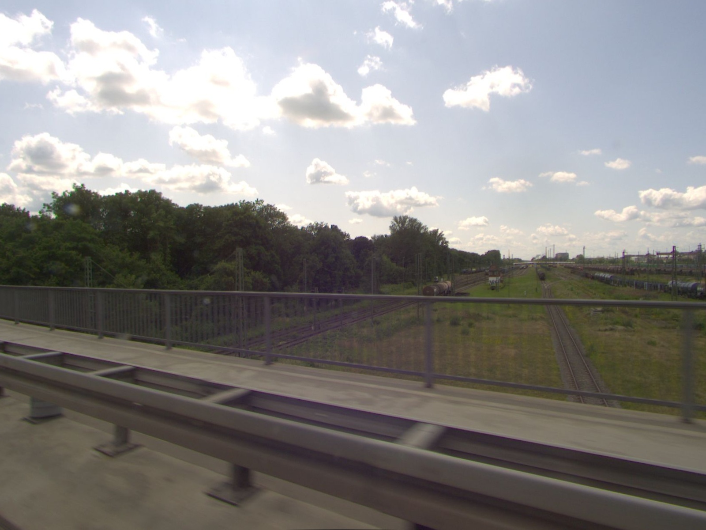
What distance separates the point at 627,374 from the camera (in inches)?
1498

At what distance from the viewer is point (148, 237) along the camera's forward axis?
7358cm

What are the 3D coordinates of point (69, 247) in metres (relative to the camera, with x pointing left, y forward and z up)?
(38.20, 57.27, 2.31)

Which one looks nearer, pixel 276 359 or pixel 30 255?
pixel 276 359

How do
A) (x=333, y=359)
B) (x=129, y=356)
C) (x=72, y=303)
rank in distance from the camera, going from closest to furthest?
(x=129, y=356), (x=72, y=303), (x=333, y=359)

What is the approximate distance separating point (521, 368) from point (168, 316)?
38785mm

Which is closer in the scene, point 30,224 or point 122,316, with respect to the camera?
point 122,316

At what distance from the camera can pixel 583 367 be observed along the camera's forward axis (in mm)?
42596

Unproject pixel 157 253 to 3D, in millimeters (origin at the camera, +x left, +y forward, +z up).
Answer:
(34374, 75264, 1841)

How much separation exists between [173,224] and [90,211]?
14207mm

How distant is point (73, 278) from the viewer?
55.7 m

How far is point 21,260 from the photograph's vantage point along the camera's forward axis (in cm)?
5177

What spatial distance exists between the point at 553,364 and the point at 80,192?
76094 mm

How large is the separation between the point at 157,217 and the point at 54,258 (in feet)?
68.4

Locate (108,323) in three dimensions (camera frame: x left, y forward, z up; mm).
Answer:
(4889, 8508, -1133)

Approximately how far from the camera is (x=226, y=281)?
208ft

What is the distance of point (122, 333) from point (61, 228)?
6374 cm

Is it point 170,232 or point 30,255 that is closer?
point 30,255

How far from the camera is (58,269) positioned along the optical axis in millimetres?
53800

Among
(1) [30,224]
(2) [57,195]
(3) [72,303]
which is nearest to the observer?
(3) [72,303]

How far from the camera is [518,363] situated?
42201 mm

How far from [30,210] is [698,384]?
82.3 meters

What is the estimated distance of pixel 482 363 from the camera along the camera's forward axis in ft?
138
